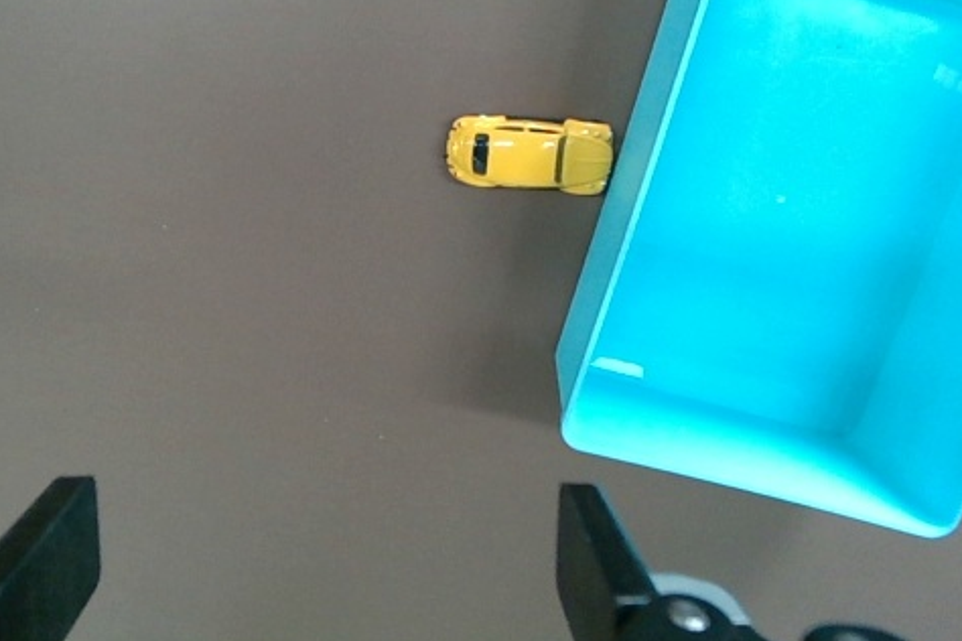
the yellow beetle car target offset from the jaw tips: 3.2 inches to the right, 2.4 inches up and 13.5 inches forward
